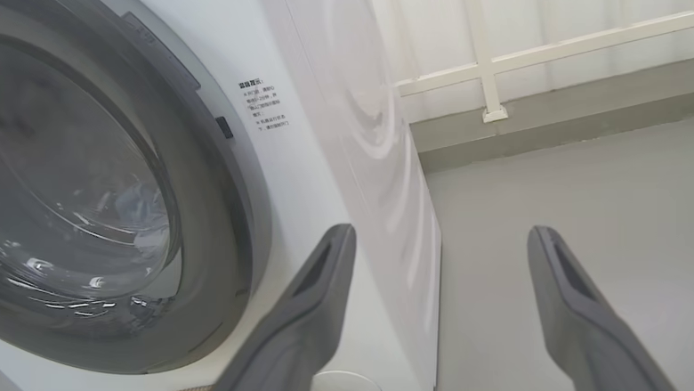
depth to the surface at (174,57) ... 38.5 cm.
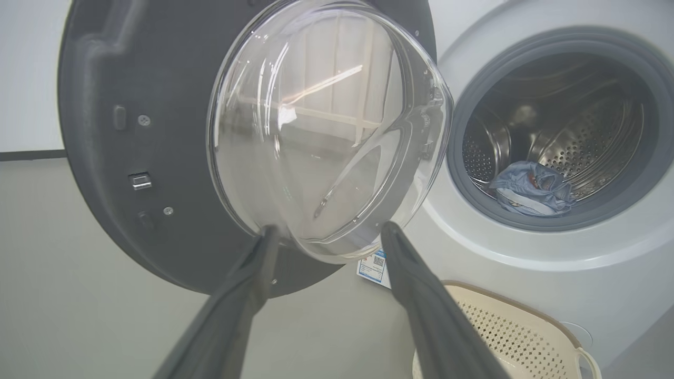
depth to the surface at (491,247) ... 54.5 cm.
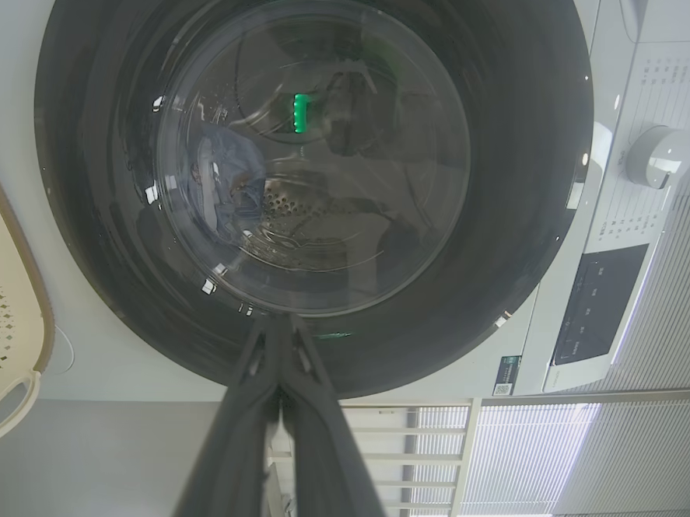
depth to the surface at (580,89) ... 31.6 cm.
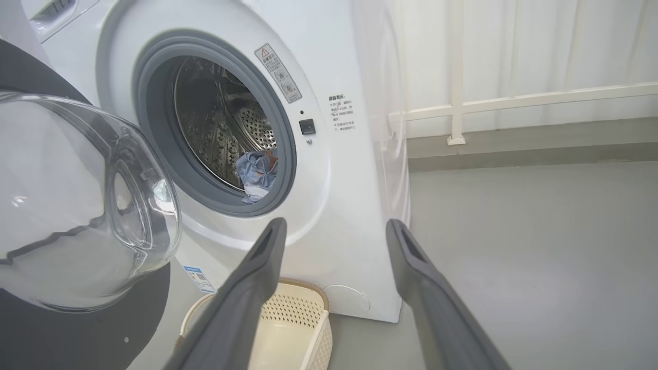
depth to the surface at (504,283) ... 59.8 cm.
